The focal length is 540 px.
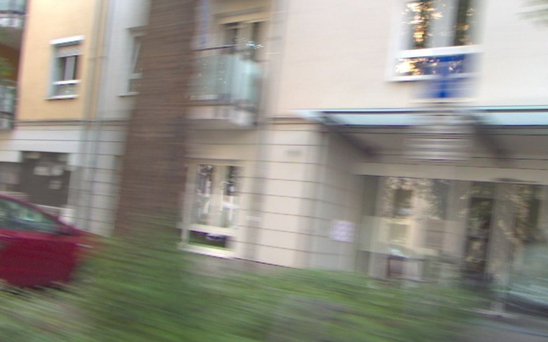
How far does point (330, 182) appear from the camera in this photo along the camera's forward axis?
10605 mm

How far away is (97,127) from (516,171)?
34.3 ft

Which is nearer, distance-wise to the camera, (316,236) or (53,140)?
(316,236)

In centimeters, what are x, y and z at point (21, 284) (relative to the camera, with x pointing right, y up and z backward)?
(-346, -154, -797)

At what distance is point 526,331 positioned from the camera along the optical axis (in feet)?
7.93

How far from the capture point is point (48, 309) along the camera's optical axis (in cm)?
771

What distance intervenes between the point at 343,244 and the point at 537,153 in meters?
4.15

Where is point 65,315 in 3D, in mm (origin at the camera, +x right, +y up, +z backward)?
(-2683, -1818, -7334)

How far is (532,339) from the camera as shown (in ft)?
7.57

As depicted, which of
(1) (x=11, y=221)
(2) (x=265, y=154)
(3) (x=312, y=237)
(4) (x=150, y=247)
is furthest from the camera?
(2) (x=265, y=154)

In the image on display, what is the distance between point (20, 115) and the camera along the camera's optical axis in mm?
17617

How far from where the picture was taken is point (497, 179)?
939cm

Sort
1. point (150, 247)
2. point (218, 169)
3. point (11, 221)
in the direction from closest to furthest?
point (150, 247)
point (11, 221)
point (218, 169)

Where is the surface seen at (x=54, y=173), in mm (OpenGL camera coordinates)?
(-6556, -154, -17724)

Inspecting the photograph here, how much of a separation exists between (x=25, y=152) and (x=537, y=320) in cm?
1691

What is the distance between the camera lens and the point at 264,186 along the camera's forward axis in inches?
436

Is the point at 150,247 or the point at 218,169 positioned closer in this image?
the point at 150,247

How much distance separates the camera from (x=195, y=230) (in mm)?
3933

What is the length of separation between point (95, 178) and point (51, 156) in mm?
2550

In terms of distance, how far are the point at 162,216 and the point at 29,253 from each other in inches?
203

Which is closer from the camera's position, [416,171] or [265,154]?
[416,171]

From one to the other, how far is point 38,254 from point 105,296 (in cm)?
498

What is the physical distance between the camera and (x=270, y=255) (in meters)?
10.8
